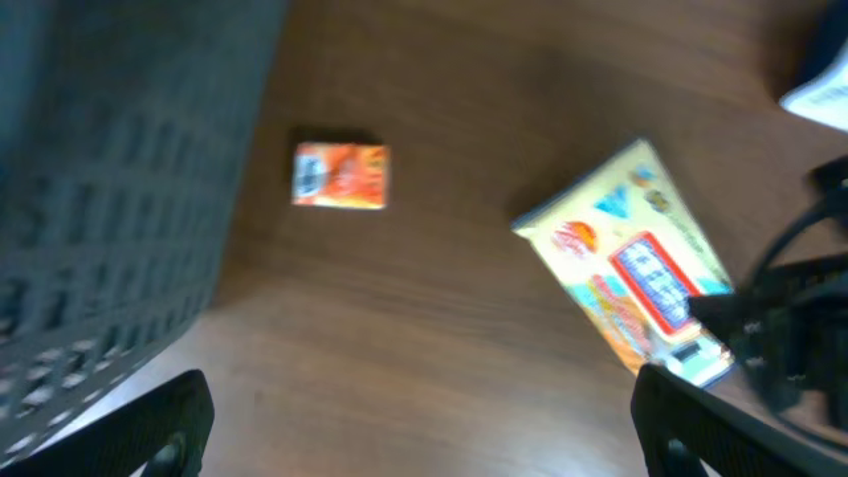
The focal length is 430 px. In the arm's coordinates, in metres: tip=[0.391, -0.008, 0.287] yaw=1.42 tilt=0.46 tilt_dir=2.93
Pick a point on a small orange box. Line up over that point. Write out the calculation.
Small orange box: pixel (339, 170)
Where the gripper would land: (413, 277)
Gap right in the image: about -0.062 m
Gap up in the image: about 0.092 m
Image right, in the arm's axes = (cos(yaw), sin(yaw)) = (cos(1.42), sin(1.42)) = (0.150, 0.989)
Image up, in the arm's axes = (-sin(yaw), cos(yaw)) = (-0.989, 0.150)
Move = gap right * image right + gap up * image up = -0.062 * (0.150, 0.989) + 0.092 * (-0.989, 0.150) = (-0.100, -0.048) m
Target = tip + move = (0.391, -0.008) + (-0.100, -0.048) = (0.291, -0.056) m
Distance to move = sqrt((-0.100)^2 + (-0.048)^2) = 0.111 m
Lined up before the move (within 0.02 m)? 0.111 >= 0.02, so no
